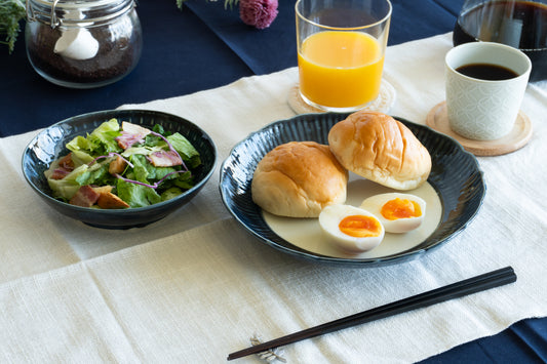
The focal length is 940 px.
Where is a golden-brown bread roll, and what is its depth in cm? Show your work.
Position in the image: (380, 150)
Edge pixels: (333, 126), (428, 173)
Size in pixels = √((428 − 333)² + (173 − 126)²) = 106 px
Real size ≈ 8.9 cm
Depth = focal length × real size / size in pixels = 940 × 8.9 / 106 = 78.9 cm
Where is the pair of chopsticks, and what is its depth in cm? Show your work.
Position in the image: (392, 310)
Edge pixels: (228, 357), (513, 273)
Size in pixels = √((513 − 228)² + (357 − 273)²) = 297 px
Real size ≈ 22.8 cm
Depth = focal length × real size / size in pixels = 940 × 22.8 / 297 = 72.2 cm
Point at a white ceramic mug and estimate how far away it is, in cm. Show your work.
Position in the image: (482, 94)
Edge pixels: (475, 139), (494, 43)
Size in pixels = √((494 − 475)² + (139 − 43)²) = 98 px
Real size ≈ 9.1 cm
Depth = focal length × real size / size in pixels = 940 × 9.1 / 98 = 87.3 cm
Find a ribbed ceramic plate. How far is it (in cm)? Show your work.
Position in the image: (316, 127)
Edge pixels: (222, 176), (484, 193)
Size in pixels = √((484 − 222)² + (193 − 176)²) = 263 px
Real size ≈ 22.7 cm
Depth = focal length × real size / size in pixels = 940 × 22.7 / 263 = 81.1 cm
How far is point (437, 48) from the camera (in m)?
1.06
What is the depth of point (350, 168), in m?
0.79
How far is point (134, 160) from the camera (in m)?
0.79
